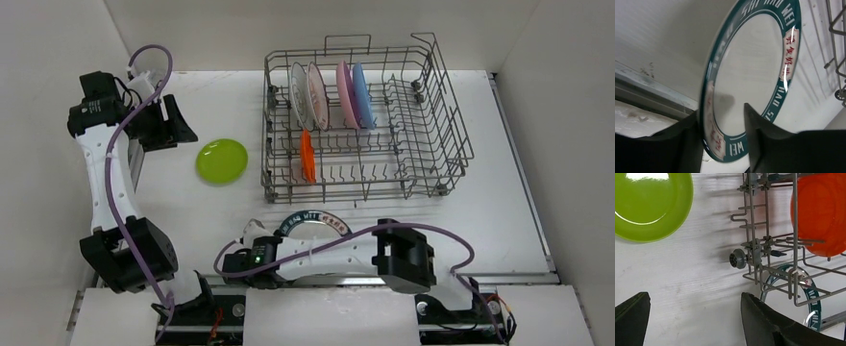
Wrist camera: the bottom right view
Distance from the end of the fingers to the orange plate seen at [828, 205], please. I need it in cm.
That's about 28.0cm.
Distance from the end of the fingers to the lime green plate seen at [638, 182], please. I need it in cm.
That's about 24.6cm.
